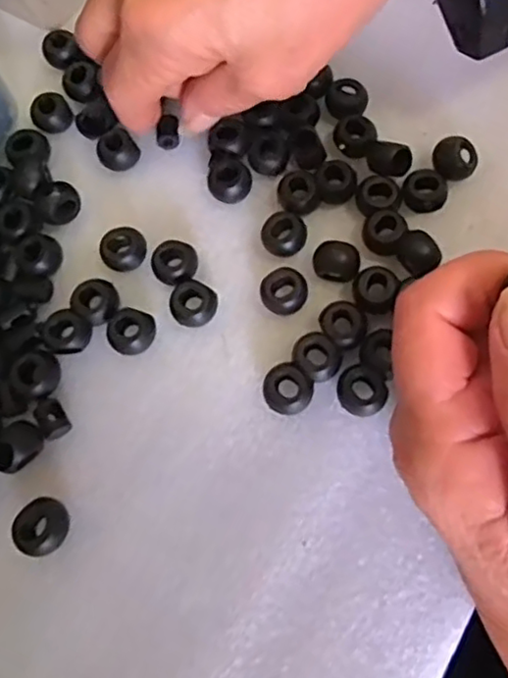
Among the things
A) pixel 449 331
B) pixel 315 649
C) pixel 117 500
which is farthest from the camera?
pixel 117 500

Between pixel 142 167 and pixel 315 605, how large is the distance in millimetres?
194

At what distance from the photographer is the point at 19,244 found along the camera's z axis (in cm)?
28.7

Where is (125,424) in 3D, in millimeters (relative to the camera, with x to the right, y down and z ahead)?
(-51, 32, 270)

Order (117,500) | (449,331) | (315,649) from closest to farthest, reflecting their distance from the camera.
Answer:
(449,331), (315,649), (117,500)

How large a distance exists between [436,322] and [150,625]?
0.159 metres

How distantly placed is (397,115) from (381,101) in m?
0.011

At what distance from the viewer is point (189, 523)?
10.19 inches

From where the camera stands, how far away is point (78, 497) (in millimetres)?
266

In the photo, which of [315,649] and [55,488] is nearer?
[315,649]

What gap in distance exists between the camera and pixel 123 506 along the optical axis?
26.5 centimetres

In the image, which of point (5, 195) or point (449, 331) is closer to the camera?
point (449, 331)

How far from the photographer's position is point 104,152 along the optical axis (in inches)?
11.33

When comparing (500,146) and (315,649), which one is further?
(500,146)

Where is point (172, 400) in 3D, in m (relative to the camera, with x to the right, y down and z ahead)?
(-0.032, 0.023, 0.269)

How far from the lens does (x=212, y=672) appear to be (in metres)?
0.249

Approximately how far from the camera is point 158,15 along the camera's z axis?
0.192 m

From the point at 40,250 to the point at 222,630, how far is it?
16.6 cm

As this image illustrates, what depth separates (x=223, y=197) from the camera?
27.5 cm

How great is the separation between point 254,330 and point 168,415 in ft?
0.157

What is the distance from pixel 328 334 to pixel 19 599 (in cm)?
15.2

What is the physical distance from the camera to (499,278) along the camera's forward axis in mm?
178

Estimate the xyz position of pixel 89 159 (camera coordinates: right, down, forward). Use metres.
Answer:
(-0.077, -0.085, 0.298)
